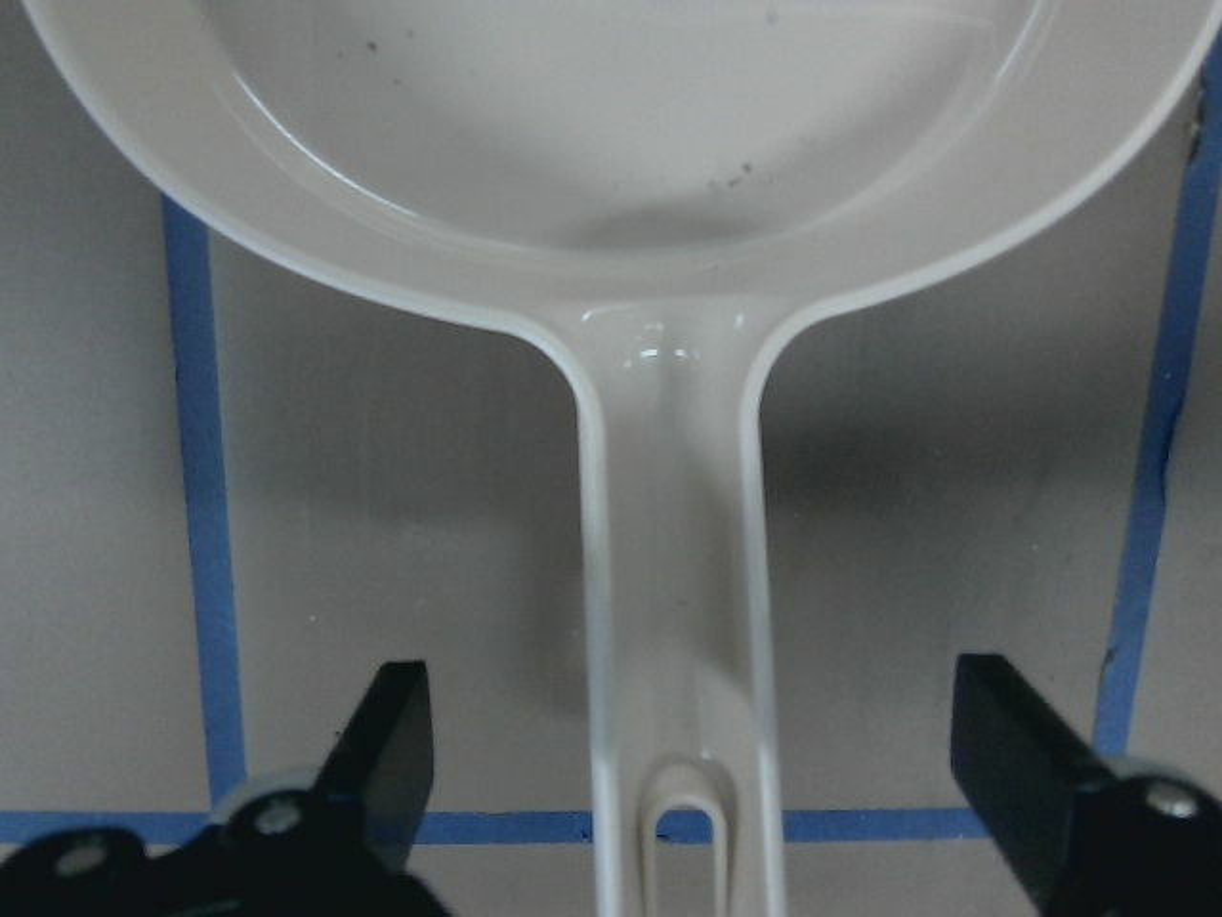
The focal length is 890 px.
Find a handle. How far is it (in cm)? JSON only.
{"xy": [673, 491], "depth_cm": 15.4}
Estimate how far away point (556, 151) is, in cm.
20.1
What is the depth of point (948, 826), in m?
0.247
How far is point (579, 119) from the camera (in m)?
0.200
